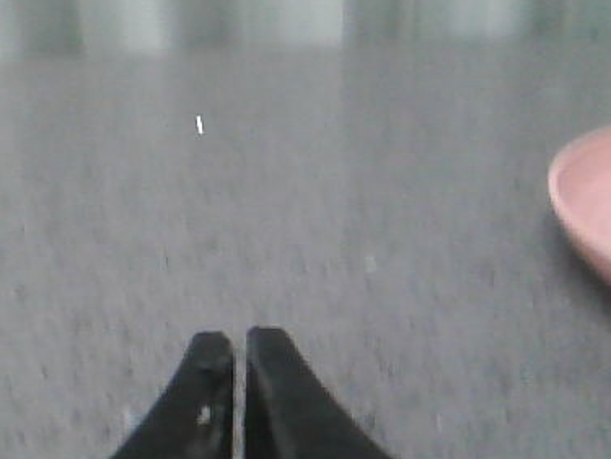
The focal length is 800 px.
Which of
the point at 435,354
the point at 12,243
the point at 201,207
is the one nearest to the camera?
the point at 435,354

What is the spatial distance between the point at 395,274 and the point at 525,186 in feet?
0.358

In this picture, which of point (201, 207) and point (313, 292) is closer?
point (313, 292)

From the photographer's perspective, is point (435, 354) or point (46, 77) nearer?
point (435, 354)

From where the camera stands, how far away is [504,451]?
228mm

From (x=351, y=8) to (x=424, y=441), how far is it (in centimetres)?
51.7

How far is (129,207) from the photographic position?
1.229ft

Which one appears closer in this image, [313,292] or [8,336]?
[8,336]

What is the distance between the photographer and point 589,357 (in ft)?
0.873

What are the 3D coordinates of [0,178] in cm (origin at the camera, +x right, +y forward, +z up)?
(-16.0, 41.0, 2.7)

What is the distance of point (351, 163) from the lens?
42.4 centimetres

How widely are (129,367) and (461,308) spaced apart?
11.8cm

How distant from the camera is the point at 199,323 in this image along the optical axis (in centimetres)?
28.4

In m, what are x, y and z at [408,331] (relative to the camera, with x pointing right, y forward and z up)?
(0.035, 0.280, -0.035)

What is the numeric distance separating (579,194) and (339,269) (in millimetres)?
106

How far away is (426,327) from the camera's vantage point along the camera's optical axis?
28.1cm

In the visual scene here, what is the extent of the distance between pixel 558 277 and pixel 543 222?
0.049 metres

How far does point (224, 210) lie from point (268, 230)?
0.030m

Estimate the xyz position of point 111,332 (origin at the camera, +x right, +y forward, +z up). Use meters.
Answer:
(-0.068, 0.278, -0.036)

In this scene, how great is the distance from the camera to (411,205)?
1.226ft

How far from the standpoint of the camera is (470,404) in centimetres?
24.5

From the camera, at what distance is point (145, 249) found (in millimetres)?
335

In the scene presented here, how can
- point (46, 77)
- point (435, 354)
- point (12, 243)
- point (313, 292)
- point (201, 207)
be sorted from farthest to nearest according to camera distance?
point (46, 77) → point (201, 207) → point (12, 243) → point (313, 292) → point (435, 354)
